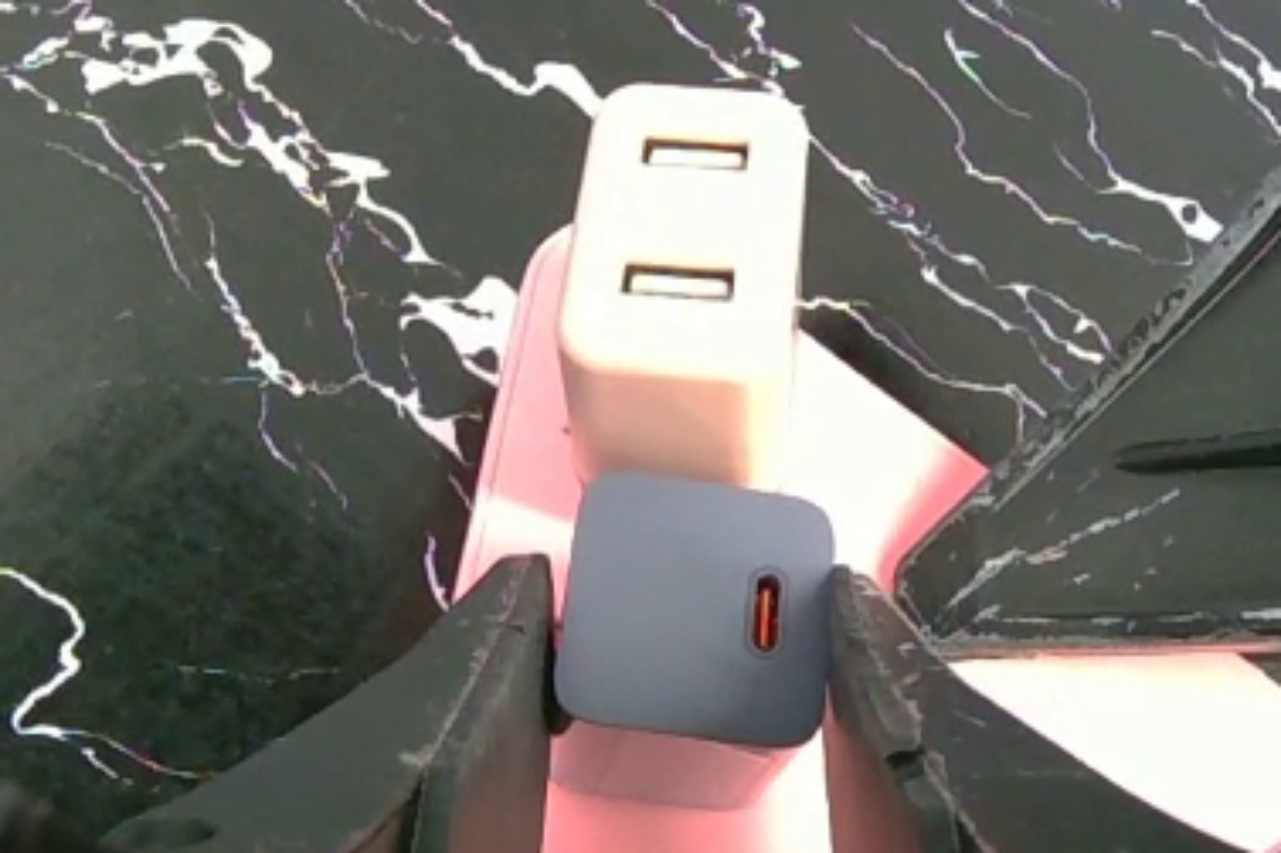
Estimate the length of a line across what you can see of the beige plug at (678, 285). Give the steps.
Real size ≈ 2.6 cm
Endpoints: (564, 279), (798, 293)
Size in pixels = √((798 − 564)² + (293 − 279)²) = 234 px
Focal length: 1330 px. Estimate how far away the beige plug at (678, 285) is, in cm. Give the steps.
Depth = focal length × real size ÷ size in pixels = 1330 × 2.6 ÷ 234 = 14.8 cm
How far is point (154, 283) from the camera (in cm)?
20.6
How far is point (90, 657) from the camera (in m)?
0.180
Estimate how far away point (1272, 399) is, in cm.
16.3
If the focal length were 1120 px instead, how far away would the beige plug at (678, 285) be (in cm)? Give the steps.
Depth = focal length × real size ÷ size in pixels = 1120 × 2.6 ÷ 234 = 12.4 cm
